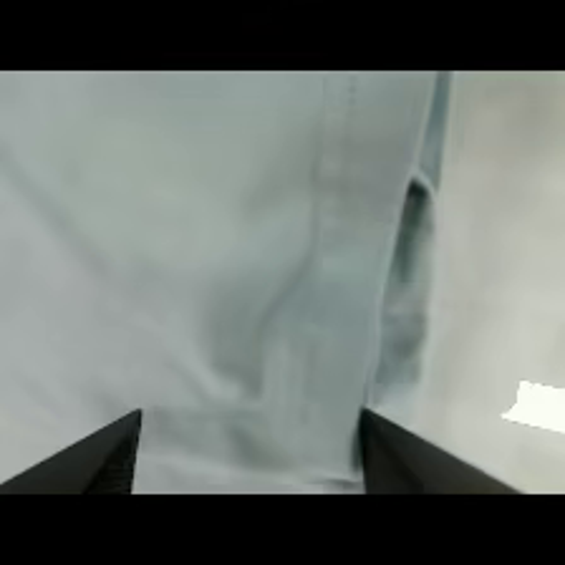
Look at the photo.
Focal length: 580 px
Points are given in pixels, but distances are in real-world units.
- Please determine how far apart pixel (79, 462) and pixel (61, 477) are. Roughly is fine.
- 10 millimetres.
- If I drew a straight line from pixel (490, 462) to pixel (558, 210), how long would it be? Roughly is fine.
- 107 millimetres.
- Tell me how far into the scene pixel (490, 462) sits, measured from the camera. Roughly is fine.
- 226 millimetres.
